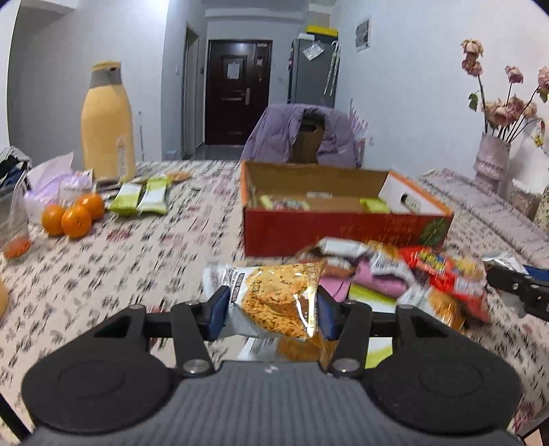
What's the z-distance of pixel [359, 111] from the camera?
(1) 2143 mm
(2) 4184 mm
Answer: 1
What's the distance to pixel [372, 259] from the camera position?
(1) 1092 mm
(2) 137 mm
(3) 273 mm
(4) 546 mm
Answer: 3
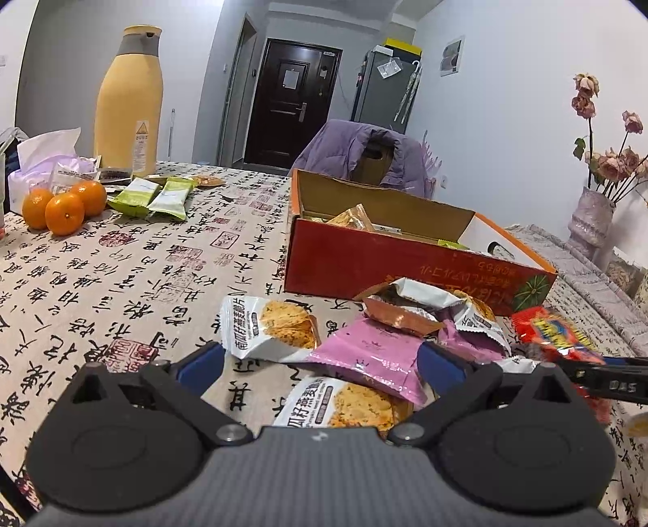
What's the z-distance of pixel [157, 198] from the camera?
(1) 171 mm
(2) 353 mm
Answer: 2
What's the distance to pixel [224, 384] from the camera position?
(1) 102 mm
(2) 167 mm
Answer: 2
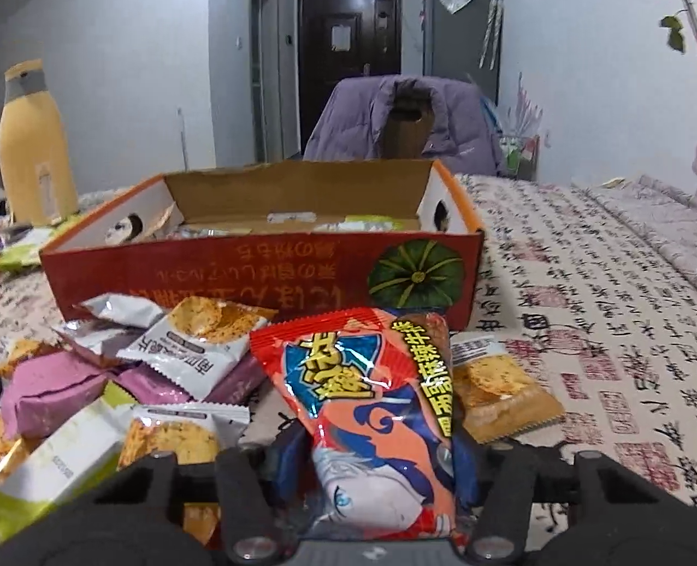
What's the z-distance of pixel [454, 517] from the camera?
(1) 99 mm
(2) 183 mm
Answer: 1
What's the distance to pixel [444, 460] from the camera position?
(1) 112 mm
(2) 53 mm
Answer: 1
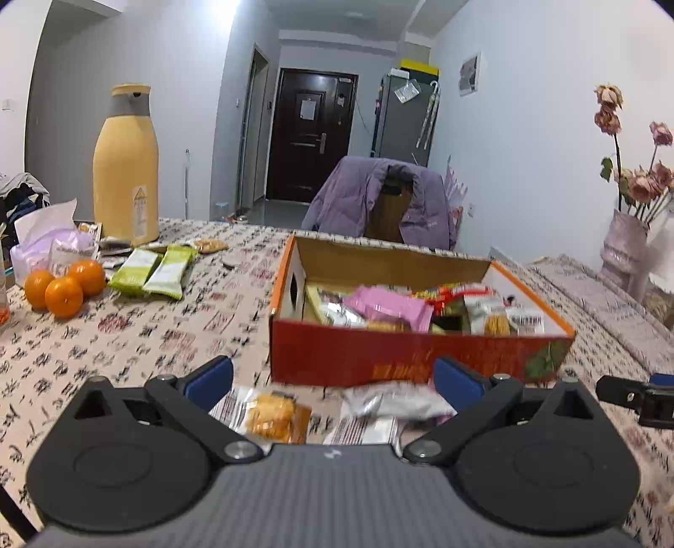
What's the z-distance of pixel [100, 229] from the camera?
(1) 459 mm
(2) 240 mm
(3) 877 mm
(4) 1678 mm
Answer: 1
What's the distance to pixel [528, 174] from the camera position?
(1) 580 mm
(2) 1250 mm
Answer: 2
